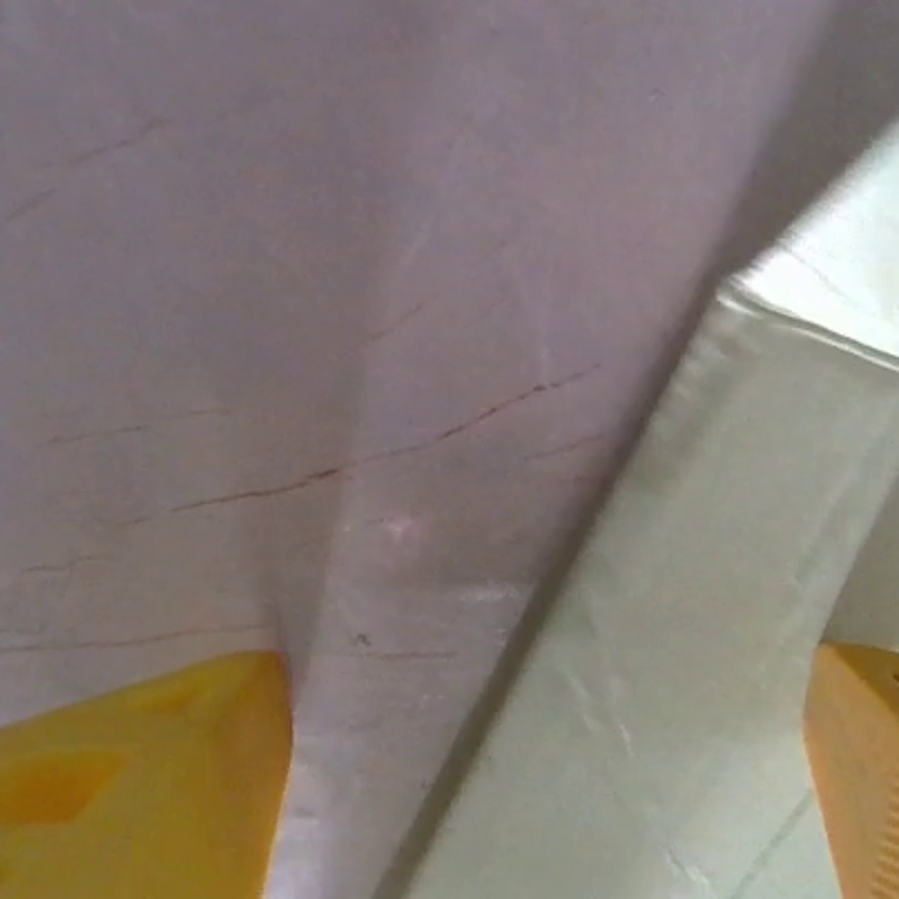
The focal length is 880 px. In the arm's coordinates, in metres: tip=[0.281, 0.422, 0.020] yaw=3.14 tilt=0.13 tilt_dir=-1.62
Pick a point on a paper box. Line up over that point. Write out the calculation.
Paper box: at (768, 587)
Spot straight below the gripper: (545, 683)
Gap right in the image ≈ 0.024 m
Gap up in the image ≈ 0.012 m
Image right, in the arm's axes = (cos(yaw), sin(yaw)) = (cos(3.14), sin(3.14)) = (-1.000, 0.002)
Image up, in the arm's axes = (-sin(yaw), cos(yaw)) = (-0.002, -1.000)
Move = gap right * image right + gap up * image up = 0.024 * (-1.000, 0.002) + 0.012 * (-0.002, -1.000) = (-0.024, -0.012) m
Target = tip + move = (0.281, 0.422) + (-0.024, -0.012) = (0.257, 0.410) m
Length of the move = sqrt((-0.024)^2 + (-0.012)^2) = 0.027 m
Lined up to begin with (within 0.02 m)? 0.027 >= 0.02, so no
